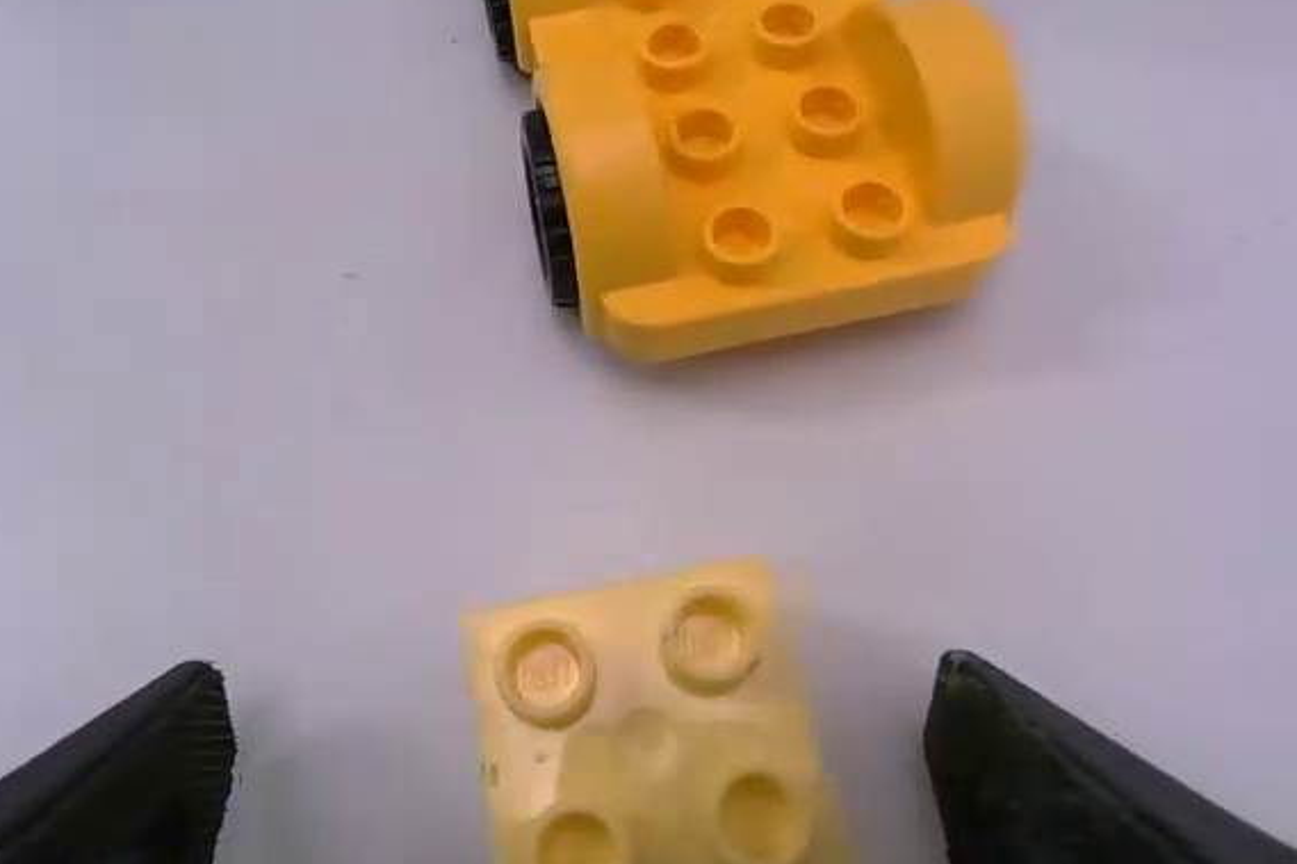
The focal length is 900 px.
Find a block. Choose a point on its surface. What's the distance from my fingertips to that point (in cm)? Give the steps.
Where the fingertips would meet: at (576, 710), depth ≈ 9.5 cm
Block: at (655, 783), depth ≈ 8.3 cm
Forward = object depth − fingertip depth = 8.3 − 9.5 = -1.2 cm
Right of the fingertips ≈ 0.7 cm
Down from the fingertips ≈ 0.3 cm
Distance = √(forward² + right² + down²) = √((-1.2)² + 0.7² + 0.3²) = 1.4 cm
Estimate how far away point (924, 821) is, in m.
0.10
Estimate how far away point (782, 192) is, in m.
0.11
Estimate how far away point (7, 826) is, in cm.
6.1
